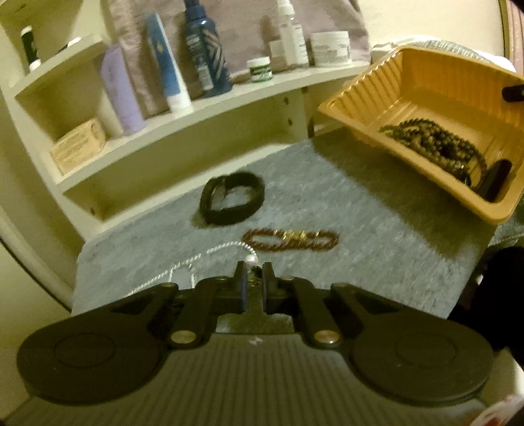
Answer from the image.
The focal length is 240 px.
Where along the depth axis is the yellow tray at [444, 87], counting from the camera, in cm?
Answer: 24.7 centimeters
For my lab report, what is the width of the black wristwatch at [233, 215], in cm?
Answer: 6.4 centimeters
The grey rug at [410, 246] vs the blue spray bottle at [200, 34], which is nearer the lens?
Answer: the grey rug
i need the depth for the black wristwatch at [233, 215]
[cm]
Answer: 22.9 centimeters
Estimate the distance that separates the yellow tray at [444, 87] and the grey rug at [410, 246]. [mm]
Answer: 274 millimeters
